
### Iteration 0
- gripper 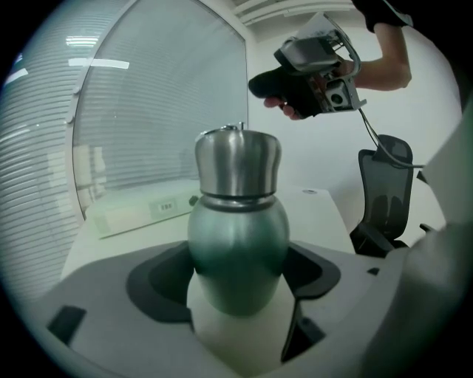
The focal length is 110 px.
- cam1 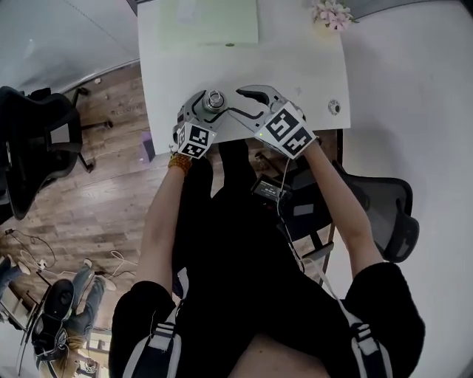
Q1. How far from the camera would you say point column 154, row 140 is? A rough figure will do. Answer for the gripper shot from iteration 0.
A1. Roughly 0.38 m from the viewpoint.

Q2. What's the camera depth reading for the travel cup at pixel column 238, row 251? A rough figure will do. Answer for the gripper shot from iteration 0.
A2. 0.07 m from the camera.


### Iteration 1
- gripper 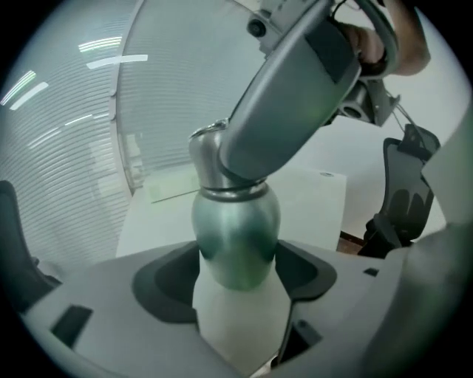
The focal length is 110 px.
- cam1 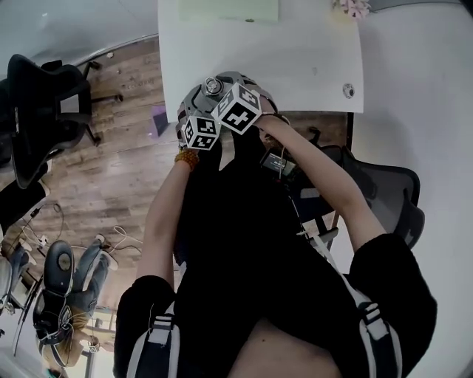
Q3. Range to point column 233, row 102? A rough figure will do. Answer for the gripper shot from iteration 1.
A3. I'd estimate 0.60 m.

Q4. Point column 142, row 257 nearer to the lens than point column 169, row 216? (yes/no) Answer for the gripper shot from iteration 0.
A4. yes

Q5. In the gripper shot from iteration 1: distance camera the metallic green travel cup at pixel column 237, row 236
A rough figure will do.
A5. Approximately 0.06 m.

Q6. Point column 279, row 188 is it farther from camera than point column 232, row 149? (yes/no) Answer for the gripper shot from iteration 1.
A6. yes

